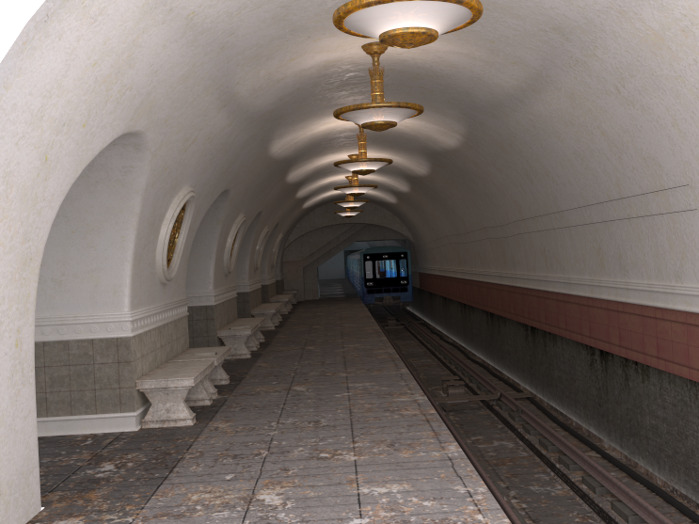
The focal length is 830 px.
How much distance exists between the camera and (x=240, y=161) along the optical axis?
41.0ft

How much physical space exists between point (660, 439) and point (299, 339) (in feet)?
31.9

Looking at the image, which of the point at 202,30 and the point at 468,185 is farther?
the point at 468,185

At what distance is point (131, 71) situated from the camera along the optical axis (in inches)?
240

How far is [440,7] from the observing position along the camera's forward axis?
17.2 ft

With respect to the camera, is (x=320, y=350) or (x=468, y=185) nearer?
(x=320, y=350)

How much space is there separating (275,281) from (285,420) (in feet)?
68.4

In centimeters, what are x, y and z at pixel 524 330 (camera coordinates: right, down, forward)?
(333, 131, 1582)

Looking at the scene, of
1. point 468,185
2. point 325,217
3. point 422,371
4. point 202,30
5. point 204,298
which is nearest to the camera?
point 202,30

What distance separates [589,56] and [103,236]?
5.08 meters

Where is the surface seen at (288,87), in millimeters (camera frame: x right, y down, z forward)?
(-742, -2129, 10151)

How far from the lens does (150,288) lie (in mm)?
9642

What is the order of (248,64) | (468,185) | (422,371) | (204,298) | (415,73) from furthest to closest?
(422,371), (468,185), (204,298), (415,73), (248,64)

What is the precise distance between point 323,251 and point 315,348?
19257mm

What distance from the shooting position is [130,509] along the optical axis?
19.2 ft

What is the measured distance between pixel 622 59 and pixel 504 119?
13.2 ft

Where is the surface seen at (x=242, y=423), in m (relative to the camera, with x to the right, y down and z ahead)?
(-1.12, 1.68, 8.74)

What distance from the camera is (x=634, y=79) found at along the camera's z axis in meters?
7.23

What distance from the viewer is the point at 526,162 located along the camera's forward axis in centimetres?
1202

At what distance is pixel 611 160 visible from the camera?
9.03 metres

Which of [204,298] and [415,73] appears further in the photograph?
[204,298]

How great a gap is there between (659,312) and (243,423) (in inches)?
180

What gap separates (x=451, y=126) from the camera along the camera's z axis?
43.4 feet
